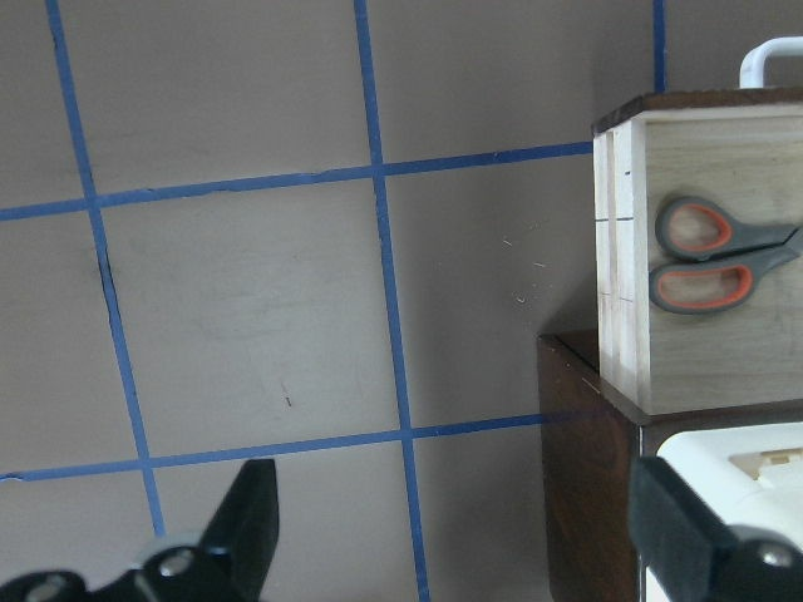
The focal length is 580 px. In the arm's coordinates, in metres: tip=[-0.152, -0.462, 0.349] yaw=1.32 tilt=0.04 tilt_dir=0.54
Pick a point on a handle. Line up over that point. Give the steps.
Handle: at (709, 287)
Where the gripper would land: (408, 314)
Gap right in the picture ≈ 0.201 m
Gap up in the picture ≈ 0.035 m
Picture right, in the arm's axes = (cos(yaw), sin(yaw)) = (cos(1.32), sin(1.32)) = (0.248, 0.969)
Picture up, in the arm's axes = (-sin(yaw), cos(yaw)) = (-0.969, 0.248)
Move = gap right * picture right + gap up * picture up = 0.201 * (0.248, 0.969) + 0.035 * (-0.969, 0.248) = (0.016, 0.203) m
Goal = tip + move = (-0.152, -0.462) + (0.016, 0.203) = (-0.136, -0.259) m
Length of the move = sqrt(0.016^2 + 0.203^2) = 0.204 m
Lined up before moving (within 0.02 m)? 0.204 >= 0.02, so no
